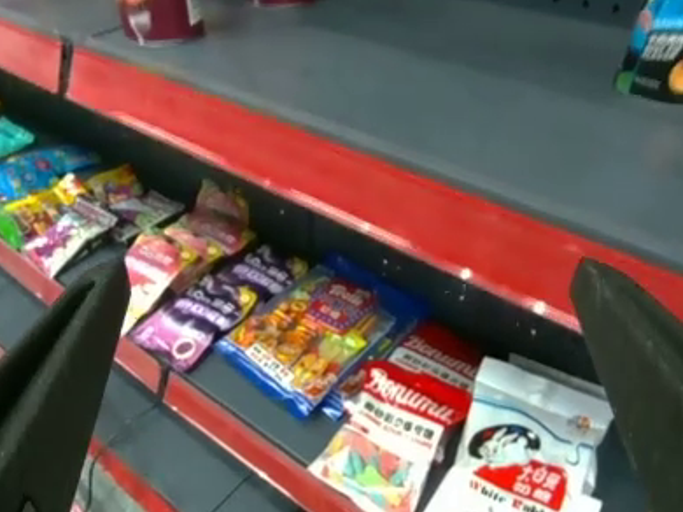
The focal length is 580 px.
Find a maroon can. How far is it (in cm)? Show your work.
Pixel: (174, 25)
Endpoints: (121, 14), (198, 14)
Apparent size = 198 - 121 = 77 px
Physical size ~ 5.9 cm
Distance = focal length * physical size / apparent size = 580 * 5.9 / 77 = 44.4 cm
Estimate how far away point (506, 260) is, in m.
0.292
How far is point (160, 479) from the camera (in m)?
1.102
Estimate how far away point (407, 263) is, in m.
0.796
